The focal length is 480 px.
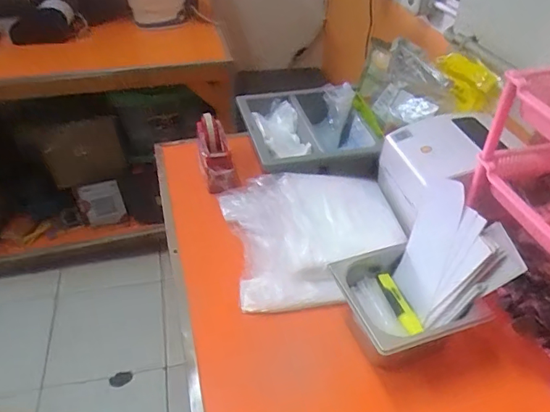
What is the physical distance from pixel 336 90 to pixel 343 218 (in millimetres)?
446

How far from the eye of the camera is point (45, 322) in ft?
5.984

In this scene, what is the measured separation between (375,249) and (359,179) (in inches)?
9.50

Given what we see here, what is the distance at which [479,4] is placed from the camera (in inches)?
42.20

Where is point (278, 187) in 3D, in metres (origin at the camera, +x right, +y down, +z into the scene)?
(0.007, -0.036, 0.906)

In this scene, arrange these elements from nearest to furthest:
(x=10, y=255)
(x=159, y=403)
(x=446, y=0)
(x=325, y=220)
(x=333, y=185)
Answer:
1. (x=325, y=220)
2. (x=333, y=185)
3. (x=446, y=0)
4. (x=159, y=403)
5. (x=10, y=255)

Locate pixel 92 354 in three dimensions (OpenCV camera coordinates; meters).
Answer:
(-0.667, 0.542, 1.746)

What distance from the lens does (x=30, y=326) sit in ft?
6.029

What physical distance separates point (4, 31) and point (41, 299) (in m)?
1.002

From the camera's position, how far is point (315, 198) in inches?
35.43

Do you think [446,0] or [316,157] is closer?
[316,157]

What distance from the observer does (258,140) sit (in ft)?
3.314

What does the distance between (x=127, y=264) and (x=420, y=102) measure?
1.523 metres

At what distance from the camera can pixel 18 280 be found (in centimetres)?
201.0

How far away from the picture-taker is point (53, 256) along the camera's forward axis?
81.16 inches

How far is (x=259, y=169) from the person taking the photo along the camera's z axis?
984 millimetres

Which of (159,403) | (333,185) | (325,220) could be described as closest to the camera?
(325,220)

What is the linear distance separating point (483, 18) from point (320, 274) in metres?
0.719

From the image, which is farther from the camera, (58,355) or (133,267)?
(133,267)

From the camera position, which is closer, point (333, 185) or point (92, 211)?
point (333, 185)

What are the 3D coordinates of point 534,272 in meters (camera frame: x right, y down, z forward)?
(0.379, 0.098, 0.697)

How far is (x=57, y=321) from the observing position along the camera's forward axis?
1807 millimetres

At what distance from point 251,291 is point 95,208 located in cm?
142.0
